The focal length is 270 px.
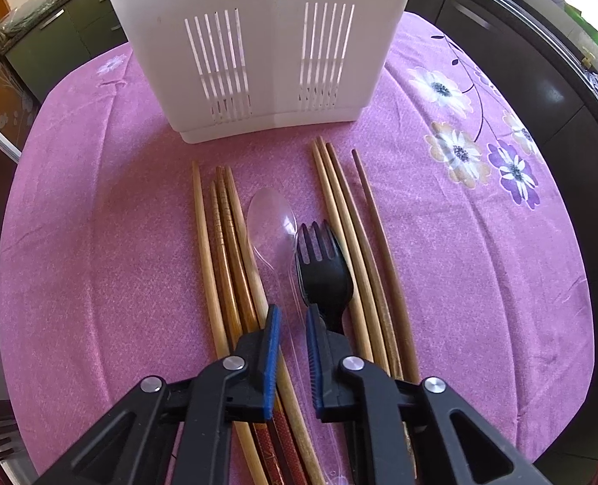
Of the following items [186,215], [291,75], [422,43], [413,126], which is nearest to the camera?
[291,75]

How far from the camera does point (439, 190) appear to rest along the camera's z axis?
0.544ft

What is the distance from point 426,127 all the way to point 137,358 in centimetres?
26.3

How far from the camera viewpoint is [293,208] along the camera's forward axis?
15.5cm

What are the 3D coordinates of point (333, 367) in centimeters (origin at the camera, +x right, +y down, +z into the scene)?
(1.2, 4.1, 8.0)

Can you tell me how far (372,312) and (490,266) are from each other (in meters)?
0.099

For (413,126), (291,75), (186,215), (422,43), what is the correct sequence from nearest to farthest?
1. (291,75)
2. (186,215)
3. (413,126)
4. (422,43)

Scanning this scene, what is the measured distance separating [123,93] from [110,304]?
8.01 inches

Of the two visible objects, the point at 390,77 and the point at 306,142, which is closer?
the point at 306,142

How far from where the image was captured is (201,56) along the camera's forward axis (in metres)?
0.099

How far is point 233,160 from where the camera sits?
16.4cm

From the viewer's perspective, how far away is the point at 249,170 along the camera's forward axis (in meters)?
0.162

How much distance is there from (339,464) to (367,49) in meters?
0.233

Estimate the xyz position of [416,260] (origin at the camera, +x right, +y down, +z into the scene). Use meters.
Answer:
(0.071, 0.011, 0.149)

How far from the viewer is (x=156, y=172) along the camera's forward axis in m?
0.160

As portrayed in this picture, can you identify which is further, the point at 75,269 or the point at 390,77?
the point at 390,77

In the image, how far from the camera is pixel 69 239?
5.58 inches

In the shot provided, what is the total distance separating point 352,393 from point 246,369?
0.034m

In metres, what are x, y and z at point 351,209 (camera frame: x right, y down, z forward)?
(0.031, -0.020, 0.153)

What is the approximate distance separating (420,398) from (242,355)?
61 millimetres

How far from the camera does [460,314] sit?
5.51 inches

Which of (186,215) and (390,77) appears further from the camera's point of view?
(390,77)

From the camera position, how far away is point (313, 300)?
0.132 meters
